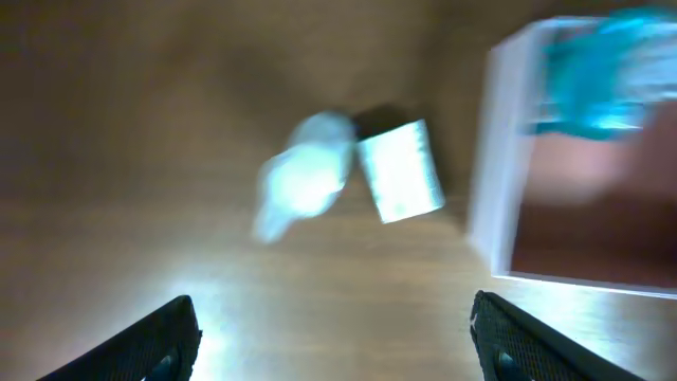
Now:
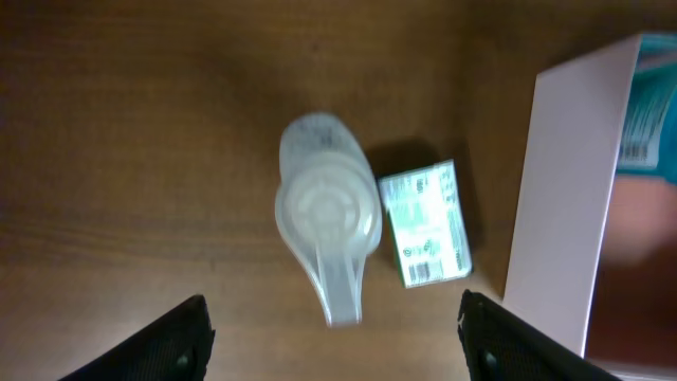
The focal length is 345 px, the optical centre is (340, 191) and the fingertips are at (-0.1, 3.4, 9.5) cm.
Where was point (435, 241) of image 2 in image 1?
[409, 186]
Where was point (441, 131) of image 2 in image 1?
[415, 97]
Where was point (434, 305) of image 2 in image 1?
[409, 237]
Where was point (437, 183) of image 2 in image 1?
[410, 139]
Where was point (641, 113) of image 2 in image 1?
[560, 81]
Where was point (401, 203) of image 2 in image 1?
[377, 159]
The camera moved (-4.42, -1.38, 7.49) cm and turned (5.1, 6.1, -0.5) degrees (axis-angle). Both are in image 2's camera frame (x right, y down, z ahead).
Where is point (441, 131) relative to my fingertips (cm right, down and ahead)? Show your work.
Match in image 1: (415, 97)
Lens distortion: small
With the camera's turn undone = (415, 97) rotated by (-5.1, -6.1, 0.5) degrees = (377, 131)
Disparity in x = 377 - 441 = -64 px
Pixels from centre = 377 - 340 = 37 px
Depth = (focal length * move right - pixels from centre * move ahead) / disparity = (345 * (-4.42) - 37 * 7.49) / (-64) = (-1524.9 - 277.13) / (-64) = -1802.03 / (-64) = 28.2 cm
Right of the camera = (x - centre x) * depth / focal length = (441 - 340) * 28.2 / 345 = 8.3 cm
Down from the camera = (y - centre y) * depth / focal length = (131 - 191) * 28.2 / 345 = -4.9 cm
From the fingertips = (right, down, depth) - fingertips = (8.3, -4.9, 28.2) - (-0.1, 3.4, 9.5) = (8.4, -8.3, 18.7) cm
If I closed now, would that point be between the fingertips? no
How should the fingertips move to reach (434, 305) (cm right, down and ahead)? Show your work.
Match in image 1: (409, 237)
Lens distortion: small
With the camera's turn undone = (409, 237) rotated by (-5.1, -6.1, 0.5) degrees = (372, 268)
Disparity in x = 372 - 434 = -62 px
Pixels from centre = 372 - 340 = 32 px
Depth = (focal length * move right - pixels from centre * move ahead) / disparity = (345 * (-4.42) - 32 * 7.49) / (-62) = (-1524.9 - 239.68) / (-62) = -1764.58 / (-62) = 28.5 cm
Right of the camera = (x - centre x) * depth / focal length = (434 - 340) * 28.5 / 345 = 7.8 cm
Down from the camera = (y - centre y) * depth / focal length = (305 - 191) * 28.5 / 345 = 9.4 cm
From the fingertips = (right, down, depth) - fingertips = (7.8, 9.4, 28.5) - (-0.1, 3.4, 9.5) = (7.9, 6.0, 19.0) cm
If I closed now, would that point be between the fingertips? no
